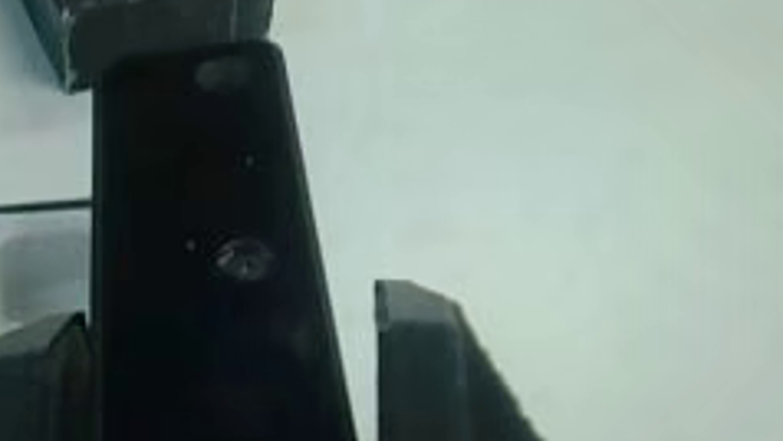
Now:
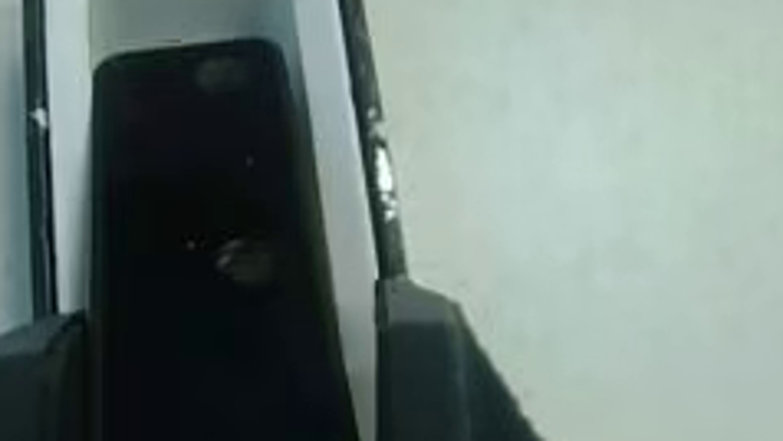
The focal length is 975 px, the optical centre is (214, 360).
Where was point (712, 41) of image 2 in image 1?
[458, 277]
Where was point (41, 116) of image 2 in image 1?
out of view
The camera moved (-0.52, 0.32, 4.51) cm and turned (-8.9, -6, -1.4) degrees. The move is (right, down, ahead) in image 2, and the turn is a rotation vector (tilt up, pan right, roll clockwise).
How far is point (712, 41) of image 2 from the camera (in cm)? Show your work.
Same point in image 1: (458, 277)
Lens distortion: small
With the camera's turn undone = (458, 277) rotated by (8.9, 6, 1.4) degrees = (582, 123)
Disparity in x = 582 - 712 = -130 px
Pixels from centre = 582 - 214 = 368 px
Depth = (focal length · move right - pixels from centre · move ahead) / disparity = (975 · (-0.52) - 368 · 4.51) / (-130) = (-507 - 1659.68) / (-130) = -2166.68 / (-130) = 16.7 cm
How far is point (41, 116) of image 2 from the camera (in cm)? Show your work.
Same point in image 1: out of view, so can't triangulate
Depth by eye ≈ 13.6 cm
